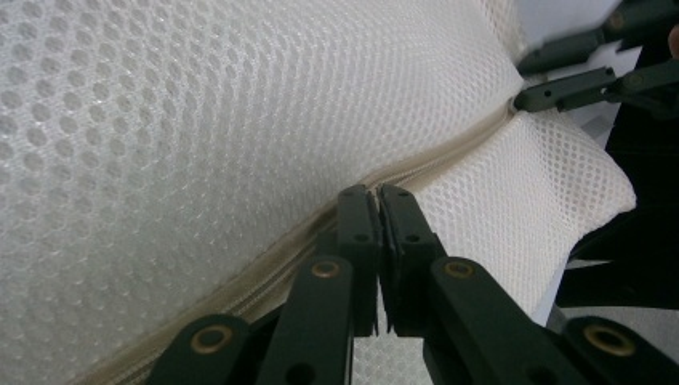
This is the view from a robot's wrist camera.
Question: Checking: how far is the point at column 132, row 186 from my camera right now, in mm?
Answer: 81 millimetres.

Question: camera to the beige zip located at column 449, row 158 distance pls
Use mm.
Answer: 175 millimetres.

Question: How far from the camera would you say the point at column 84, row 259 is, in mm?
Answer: 76 millimetres.

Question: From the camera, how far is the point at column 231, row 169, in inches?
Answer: 3.8 inches.

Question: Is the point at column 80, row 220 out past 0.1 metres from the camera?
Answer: No.

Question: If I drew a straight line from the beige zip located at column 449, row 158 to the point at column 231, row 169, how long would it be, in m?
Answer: 0.117 metres.

